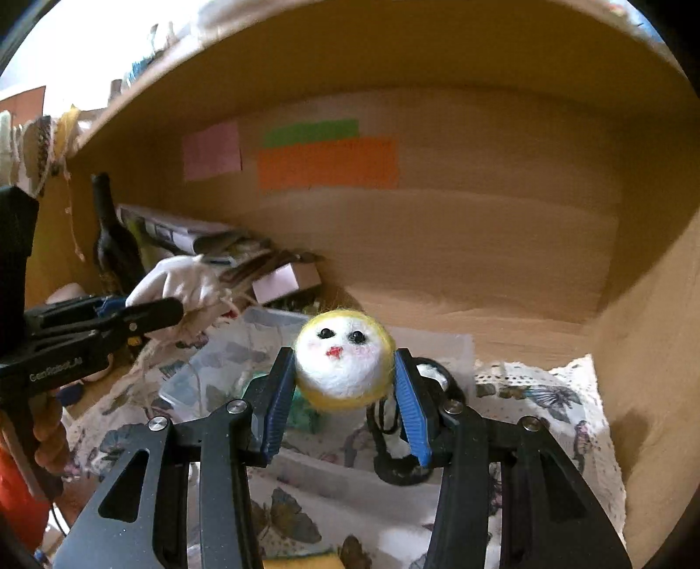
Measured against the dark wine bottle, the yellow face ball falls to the right in the image.
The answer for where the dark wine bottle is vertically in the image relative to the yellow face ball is up.
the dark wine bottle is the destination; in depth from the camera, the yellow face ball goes farther
